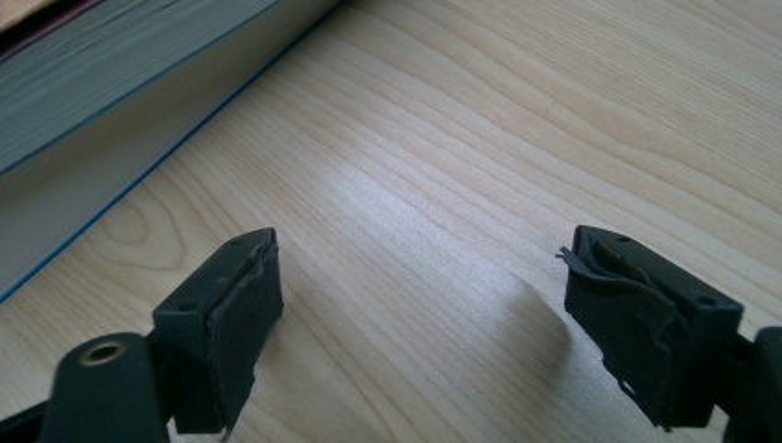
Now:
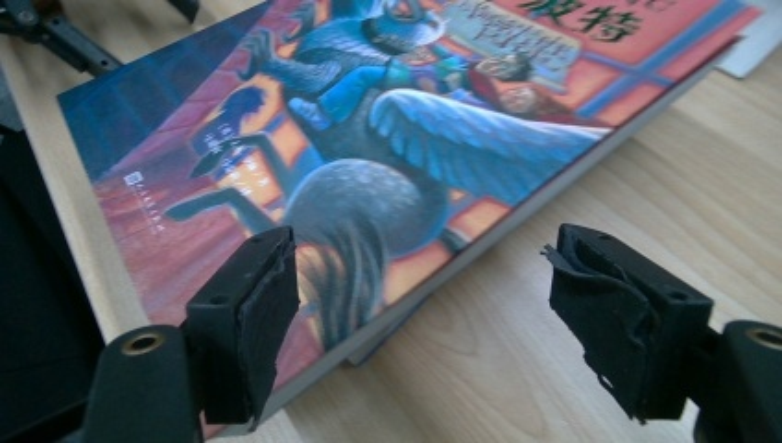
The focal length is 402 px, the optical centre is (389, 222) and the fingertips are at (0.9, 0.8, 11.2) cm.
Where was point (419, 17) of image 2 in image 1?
out of view
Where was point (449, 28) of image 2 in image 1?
out of view
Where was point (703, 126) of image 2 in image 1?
out of view
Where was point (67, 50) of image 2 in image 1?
out of view
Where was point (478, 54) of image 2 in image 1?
out of view
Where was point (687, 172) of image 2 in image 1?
[477, 15]
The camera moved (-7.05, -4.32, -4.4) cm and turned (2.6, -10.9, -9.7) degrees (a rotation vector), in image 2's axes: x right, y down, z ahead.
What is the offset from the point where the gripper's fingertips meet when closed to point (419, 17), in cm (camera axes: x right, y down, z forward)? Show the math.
Match in image 1: out of view, so can't triangulate
Depth by eye: about 19.0 cm
Right of the camera = (x - centre x) * depth / focal length = (419 - 389) * 19.0 / 402 = 1.4 cm
Down from the camera = (y - centre y) * depth / focal length = (17 - 222) * 19.0 / 402 = -9.7 cm
Offset = (right, down, depth) - fingertips = (1.4, -9.7, 19.0) - (0.9, 0.8, 11.2) = (0.5, -10.5, 7.8) cm
Between the fingers? no
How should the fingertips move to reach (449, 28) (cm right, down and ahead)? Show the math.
Match in image 1: out of view, so can't triangulate
Depth by eye: about 18.4 cm
Right of the camera = (x - centre x) * depth / focal length = (449 - 389) * 18.4 / 402 = 2.7 cm
Down from the camera = (y - centre y) * depth / focal length = (28 - 222) * 18.4 / 402 = -8.9 cm
Offset = (right, down, depth) - fingertips = (2.7, -8.9, 18.4) - (0.9, 0.8, 11.2) = (1.8, -9.7, 7.2) cm
Between the fingers? no
